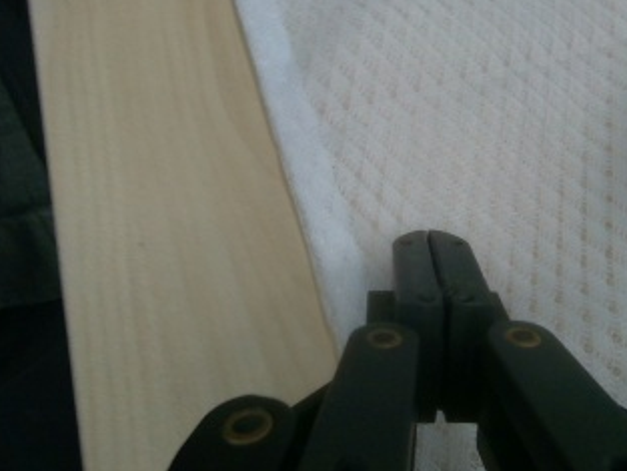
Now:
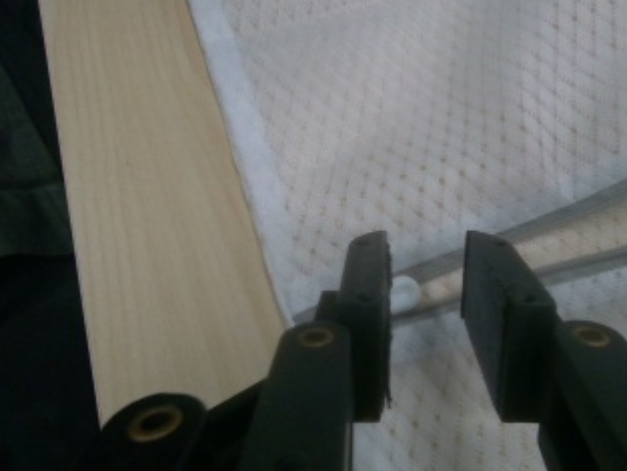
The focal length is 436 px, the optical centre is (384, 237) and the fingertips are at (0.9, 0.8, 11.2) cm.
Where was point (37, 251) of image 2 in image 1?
[26, 300]
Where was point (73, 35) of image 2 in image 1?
[73, 57]
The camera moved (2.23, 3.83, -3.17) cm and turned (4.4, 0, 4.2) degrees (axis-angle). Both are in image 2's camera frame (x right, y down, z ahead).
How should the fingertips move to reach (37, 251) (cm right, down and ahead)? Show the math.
Same point in image 1: (26, 300)
Lens distortion: small
Corrected for the turn = (26, 300) rotated by (-4.4, 0, -4.2) degrees = (27, 361)
Disparity in y = 361 - 251 = 110 px
Pixels from centre = 361 - 237 = 124 px
Depth = (focal length × move down - pixels from centre × move ahead) / disparity = (436 × 3.83 - 124 × (-3.17)) / 110 = (1669.88 - (-393.08)) / 110 = 2062.96 / 110 = 18.8 cm
Right of the camera ≈ -15.2 cm
Down from the camera ≈ 0.6 cm
From the fingertips = (right, down, depth) - fingertips = (-15.2, 0.6, 18.8) - (0.9, 0.8, 11.2) = (-16.1, -0.2, 7.6) cm
Is that point where the fingertips would close? no
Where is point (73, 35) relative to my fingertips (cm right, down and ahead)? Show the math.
Same point in image 1: (73, 57)
Lens distortion: small
Corrected for the turn = (73, 57) rotated by (-4.4, 0, -4.2) degrees = (70, 117)
Disparity in y = 117 - 35 = 82 px
Pixels from centre = 117 - 237 = -120 px
Depth = (focal length × move down - pixels from centre × move ahead) / disparity = (436 × 3.83 - (-120) × (-3.17)) / 82 = (1669.88 - 380.4) / 82 = 1289.48 / 82 = 15.7 cm
Right of the camera ≈ -11.4 cm
Down from the camera ≈ -7.4 cm
From the fingertips = (right, down, depth) - fingertips = (-11.4, -7.4, 15.7) - (0.9, 0.8, 11.2) = (-12.3, -8.2, 4.5) cm
Is that point where the fingertips would close? no
